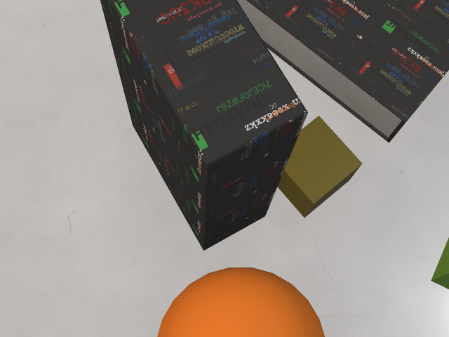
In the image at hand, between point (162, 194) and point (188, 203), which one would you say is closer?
point (188, 203)

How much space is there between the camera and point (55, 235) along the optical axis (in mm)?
403

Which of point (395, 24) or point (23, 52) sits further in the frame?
point (23, 52)

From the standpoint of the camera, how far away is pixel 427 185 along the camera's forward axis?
0.418 meters

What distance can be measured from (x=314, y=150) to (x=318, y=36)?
0.065 m

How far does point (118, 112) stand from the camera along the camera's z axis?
0.424 m

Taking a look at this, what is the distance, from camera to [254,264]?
1.320 ft

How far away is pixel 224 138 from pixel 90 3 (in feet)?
0.760

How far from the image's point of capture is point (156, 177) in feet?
1.358

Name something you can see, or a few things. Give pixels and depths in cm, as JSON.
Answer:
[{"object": "box", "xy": [206, 107], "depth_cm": 24.7}]

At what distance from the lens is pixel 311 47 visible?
0.400m

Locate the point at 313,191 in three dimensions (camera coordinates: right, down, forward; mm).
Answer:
(46, 12, 379)

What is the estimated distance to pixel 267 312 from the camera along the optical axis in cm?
32.4

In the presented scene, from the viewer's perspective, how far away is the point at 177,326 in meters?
0.330

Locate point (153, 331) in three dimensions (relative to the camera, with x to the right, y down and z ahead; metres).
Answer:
(-0.038, 0.087, 0.391)

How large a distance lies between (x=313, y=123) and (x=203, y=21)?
0.147m

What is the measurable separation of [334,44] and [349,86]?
2.5 centimetres

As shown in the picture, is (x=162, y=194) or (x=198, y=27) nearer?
(x=198, y=27)
